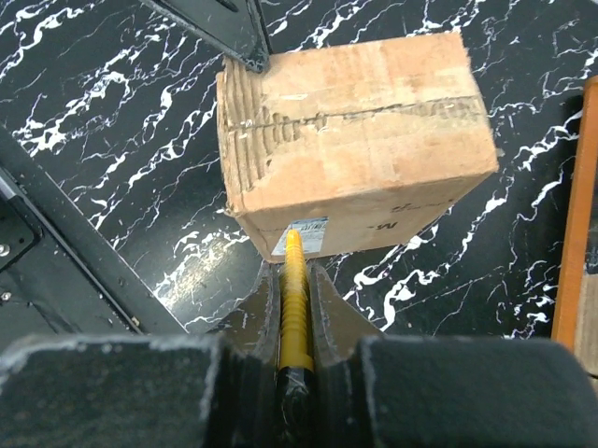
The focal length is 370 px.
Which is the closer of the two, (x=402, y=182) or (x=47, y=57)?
(x=402, y=182)

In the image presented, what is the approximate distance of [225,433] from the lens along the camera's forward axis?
4.8 centimetres

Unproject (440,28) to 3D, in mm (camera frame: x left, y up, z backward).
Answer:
(-193, 279, -506)

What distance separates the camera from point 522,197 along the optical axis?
1.444ft

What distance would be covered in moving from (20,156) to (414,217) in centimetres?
49.7

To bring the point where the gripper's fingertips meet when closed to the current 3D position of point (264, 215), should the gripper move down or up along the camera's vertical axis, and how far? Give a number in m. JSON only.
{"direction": "up", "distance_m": 0.027}

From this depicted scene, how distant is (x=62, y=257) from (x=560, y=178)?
0.61 m

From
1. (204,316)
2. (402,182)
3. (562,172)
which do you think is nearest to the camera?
(402,182)

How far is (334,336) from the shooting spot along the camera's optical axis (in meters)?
0.08

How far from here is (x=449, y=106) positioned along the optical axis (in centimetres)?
22.8

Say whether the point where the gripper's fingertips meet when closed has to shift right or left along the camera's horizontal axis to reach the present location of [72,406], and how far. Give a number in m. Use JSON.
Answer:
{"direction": "left", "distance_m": 0.018}

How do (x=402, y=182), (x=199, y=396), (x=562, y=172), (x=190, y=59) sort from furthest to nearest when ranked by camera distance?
(x=190, y=59) > (x=562, y=172) > (x=402, y=182) > (x=199, y=396)

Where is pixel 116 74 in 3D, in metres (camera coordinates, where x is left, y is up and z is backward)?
(0.254, 0.210, -0.495)

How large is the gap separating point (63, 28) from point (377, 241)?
1.746ft

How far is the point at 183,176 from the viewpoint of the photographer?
1.489 ft

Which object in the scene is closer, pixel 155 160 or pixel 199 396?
pixel 199 396

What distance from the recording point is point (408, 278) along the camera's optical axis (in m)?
0.42

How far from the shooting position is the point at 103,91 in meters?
0.49

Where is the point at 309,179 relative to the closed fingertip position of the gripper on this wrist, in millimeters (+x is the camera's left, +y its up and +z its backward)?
(-6, 48, -68)

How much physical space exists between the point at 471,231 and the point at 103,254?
1.444 feet

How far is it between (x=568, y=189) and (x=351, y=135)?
1.203ft

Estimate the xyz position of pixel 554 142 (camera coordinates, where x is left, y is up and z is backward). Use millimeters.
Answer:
(-319, 109, -458)

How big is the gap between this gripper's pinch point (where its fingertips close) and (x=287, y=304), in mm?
32

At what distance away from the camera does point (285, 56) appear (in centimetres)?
24.1

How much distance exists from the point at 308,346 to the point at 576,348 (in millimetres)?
392

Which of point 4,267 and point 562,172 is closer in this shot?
point 4,267

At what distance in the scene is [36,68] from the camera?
0.50 meters
